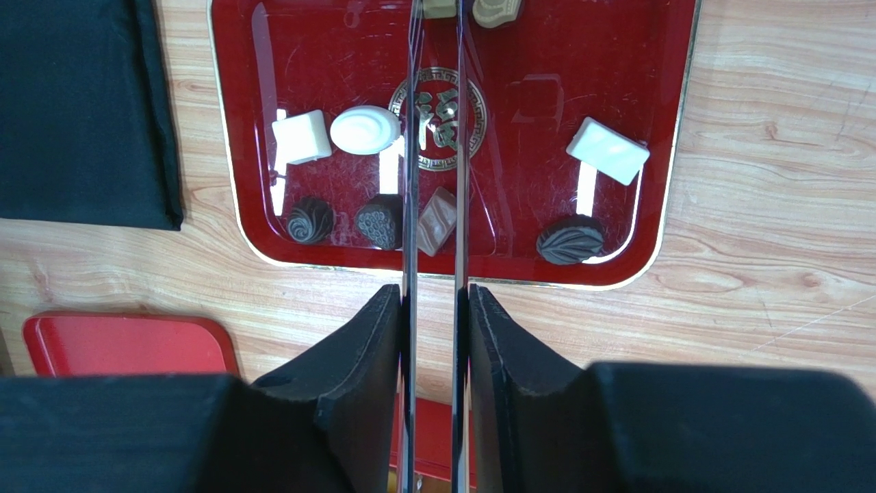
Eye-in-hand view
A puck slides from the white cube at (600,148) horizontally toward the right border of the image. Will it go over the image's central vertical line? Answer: no
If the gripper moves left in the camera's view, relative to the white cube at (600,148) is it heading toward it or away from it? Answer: away from it
